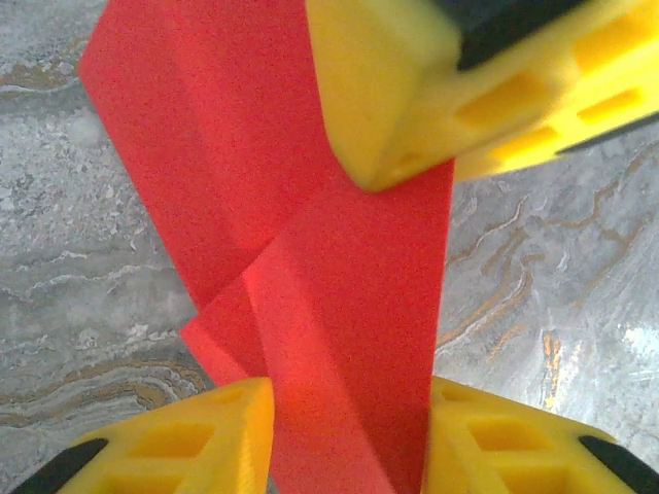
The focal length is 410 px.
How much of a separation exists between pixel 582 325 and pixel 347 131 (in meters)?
0.112

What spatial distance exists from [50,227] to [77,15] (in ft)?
0.287

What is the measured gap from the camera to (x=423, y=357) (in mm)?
74

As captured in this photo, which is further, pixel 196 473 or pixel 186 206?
pixel 186 206

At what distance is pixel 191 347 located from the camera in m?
0.118

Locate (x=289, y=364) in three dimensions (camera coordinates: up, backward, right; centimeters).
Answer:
(-2.7, -9.3, -1.0)

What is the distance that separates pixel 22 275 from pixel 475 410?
139 millimetres

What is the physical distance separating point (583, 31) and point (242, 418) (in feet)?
0.236

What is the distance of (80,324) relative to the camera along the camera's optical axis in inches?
4.91

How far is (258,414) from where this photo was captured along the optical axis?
0.080 meters

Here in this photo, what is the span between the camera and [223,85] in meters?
0.110

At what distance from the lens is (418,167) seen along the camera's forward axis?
0.209 feet

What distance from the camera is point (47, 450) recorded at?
0.377 ft

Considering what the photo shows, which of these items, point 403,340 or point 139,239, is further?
point 139,239

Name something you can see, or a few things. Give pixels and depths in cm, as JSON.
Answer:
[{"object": "red paper", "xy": [340, 289], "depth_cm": 8.1}]

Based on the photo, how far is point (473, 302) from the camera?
13.1cm

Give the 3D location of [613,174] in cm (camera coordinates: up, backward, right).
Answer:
(2.7, -14.6, 10.2)

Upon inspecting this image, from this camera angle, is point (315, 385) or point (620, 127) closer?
point (620, 127)
